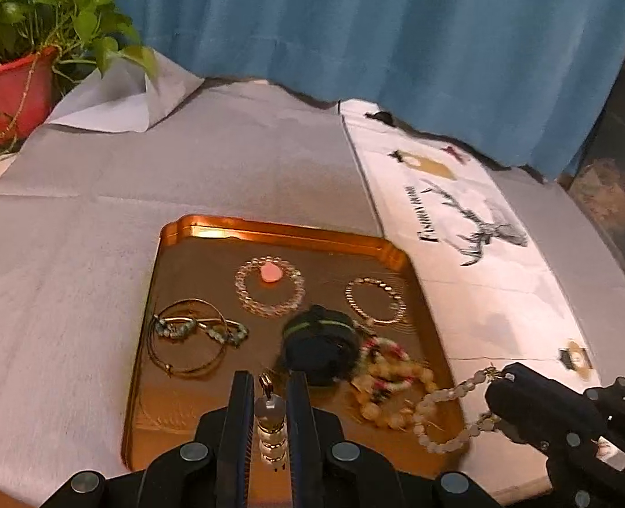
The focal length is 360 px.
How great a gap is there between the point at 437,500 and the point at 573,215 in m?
0.922

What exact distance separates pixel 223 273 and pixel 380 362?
6.24 inches

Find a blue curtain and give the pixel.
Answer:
(360, 12)

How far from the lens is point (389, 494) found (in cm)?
6.3

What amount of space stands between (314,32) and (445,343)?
0.554 metres

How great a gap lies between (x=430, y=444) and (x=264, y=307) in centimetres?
18.0

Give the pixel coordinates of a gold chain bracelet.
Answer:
[375, 302]

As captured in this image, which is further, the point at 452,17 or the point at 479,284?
the point at 452,17

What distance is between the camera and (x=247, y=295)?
30.3 centimetres

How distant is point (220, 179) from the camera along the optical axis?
419 mm

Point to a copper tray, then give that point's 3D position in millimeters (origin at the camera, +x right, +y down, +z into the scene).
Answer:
(273, 231), at (-39, -23, 360)

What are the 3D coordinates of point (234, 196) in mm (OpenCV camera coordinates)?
(-88, -67, 400)

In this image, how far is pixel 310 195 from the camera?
0.438 m

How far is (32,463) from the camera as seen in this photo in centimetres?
15.2

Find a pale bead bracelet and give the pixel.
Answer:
(444, 415)

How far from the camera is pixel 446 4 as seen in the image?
49.8 cm

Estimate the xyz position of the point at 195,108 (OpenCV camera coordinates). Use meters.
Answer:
(-0.191, -0.252, 0.552)

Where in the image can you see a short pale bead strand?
(271, 427)

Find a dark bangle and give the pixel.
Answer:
[320,343]

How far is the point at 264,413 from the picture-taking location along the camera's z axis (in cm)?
12.0

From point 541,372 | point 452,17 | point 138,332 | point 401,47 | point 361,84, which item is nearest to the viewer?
point 138,332

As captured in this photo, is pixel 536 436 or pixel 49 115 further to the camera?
pixel 49 115

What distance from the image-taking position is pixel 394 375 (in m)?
0.275
